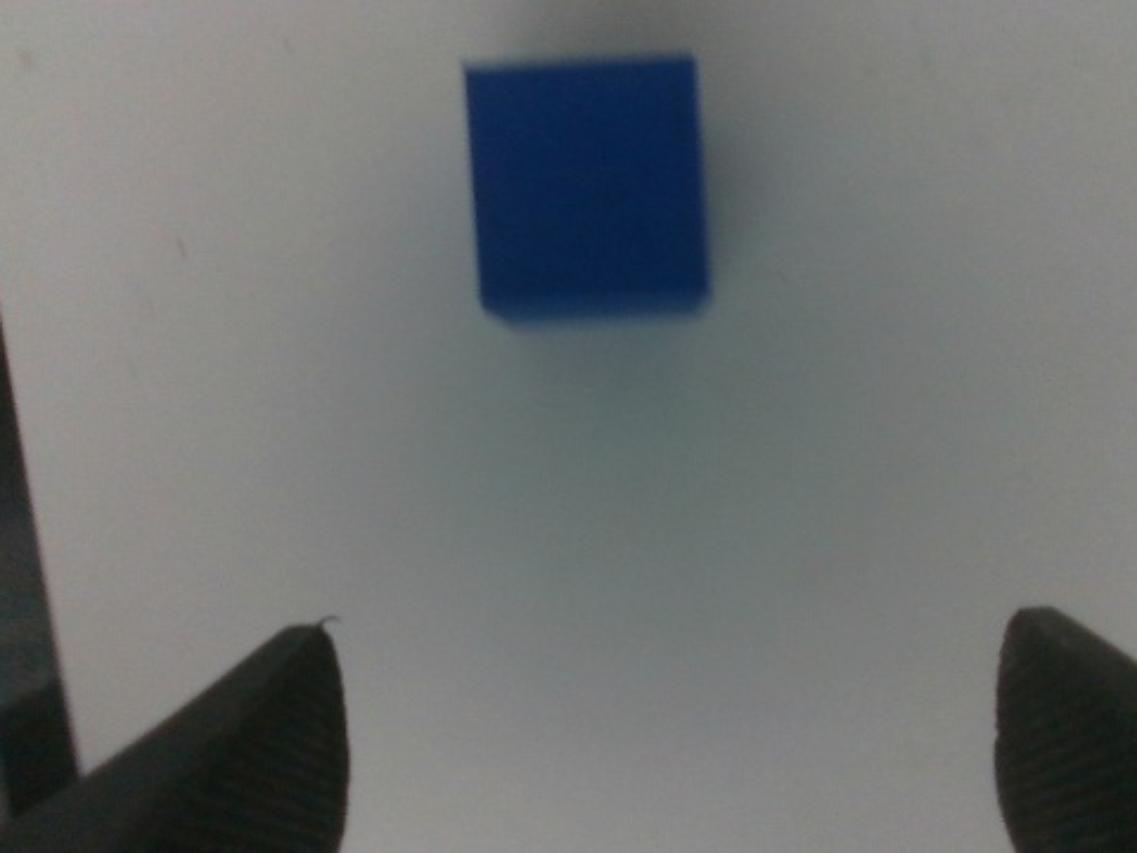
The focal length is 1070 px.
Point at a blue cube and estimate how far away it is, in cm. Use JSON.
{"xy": [588, 186], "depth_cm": 22.7}
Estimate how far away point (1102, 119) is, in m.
0.276
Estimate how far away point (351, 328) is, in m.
0.280
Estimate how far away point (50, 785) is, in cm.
29.7
